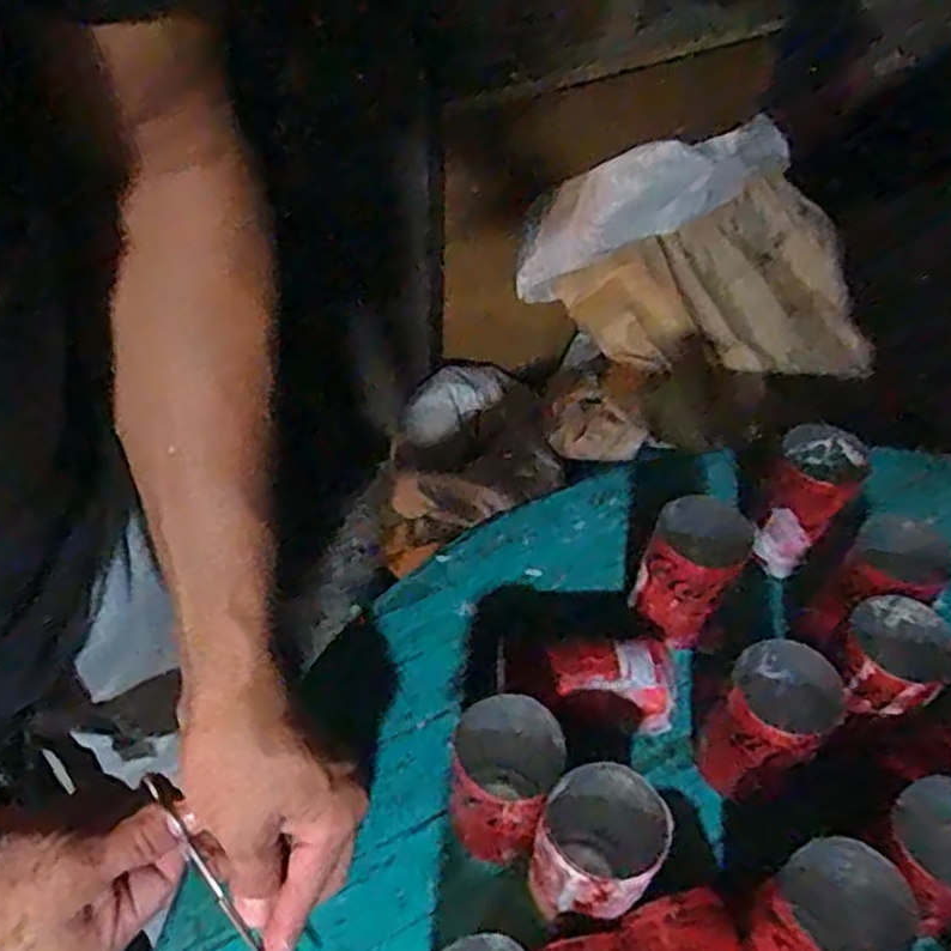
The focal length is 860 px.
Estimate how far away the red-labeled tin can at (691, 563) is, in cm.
50.4
